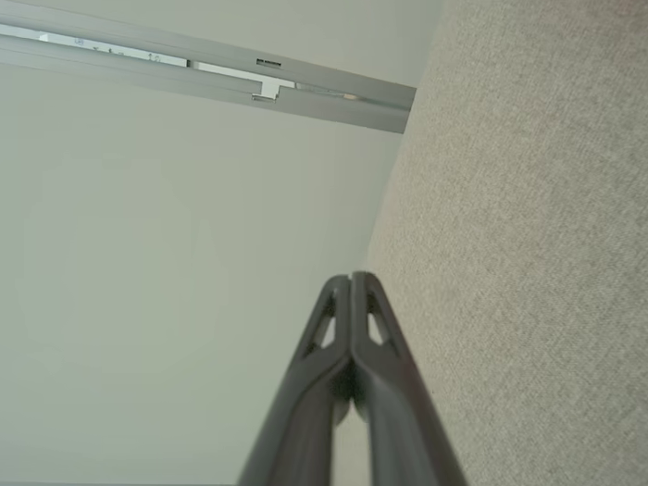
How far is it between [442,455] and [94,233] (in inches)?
31.68

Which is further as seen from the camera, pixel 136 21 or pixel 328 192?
pixel 328 192

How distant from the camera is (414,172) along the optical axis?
0.362 metres

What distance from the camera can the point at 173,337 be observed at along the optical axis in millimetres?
895

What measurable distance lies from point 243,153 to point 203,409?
60.4cm

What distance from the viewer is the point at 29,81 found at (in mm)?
634

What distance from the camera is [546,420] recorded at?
0.180m

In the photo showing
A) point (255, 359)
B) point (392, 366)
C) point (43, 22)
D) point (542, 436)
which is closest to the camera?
point (392, 366)

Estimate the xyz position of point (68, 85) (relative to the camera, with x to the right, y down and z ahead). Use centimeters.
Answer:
(-35.3, -21.9, 64.4)

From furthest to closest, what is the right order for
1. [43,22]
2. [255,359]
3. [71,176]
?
[255,359] > [71,176] > [43,22]

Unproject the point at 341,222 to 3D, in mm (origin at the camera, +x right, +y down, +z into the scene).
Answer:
(34, -35, 812)

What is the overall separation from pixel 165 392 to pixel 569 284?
3.122 ft

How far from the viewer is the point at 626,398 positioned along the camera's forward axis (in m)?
0.148

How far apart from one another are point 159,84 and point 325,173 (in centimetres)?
28.2

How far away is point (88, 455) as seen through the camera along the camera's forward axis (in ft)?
3.398

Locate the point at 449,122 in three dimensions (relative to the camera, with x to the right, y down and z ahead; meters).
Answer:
(0.084, -0.079, 0.301)

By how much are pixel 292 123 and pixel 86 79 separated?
294 mm

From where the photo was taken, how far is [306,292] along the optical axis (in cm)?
87.9

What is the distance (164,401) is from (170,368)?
96 mm

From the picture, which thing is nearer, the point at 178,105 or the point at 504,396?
the point at 504,396

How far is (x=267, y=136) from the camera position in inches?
28.38

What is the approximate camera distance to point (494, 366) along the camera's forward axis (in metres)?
0.216

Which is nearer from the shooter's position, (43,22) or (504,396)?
(504,396)
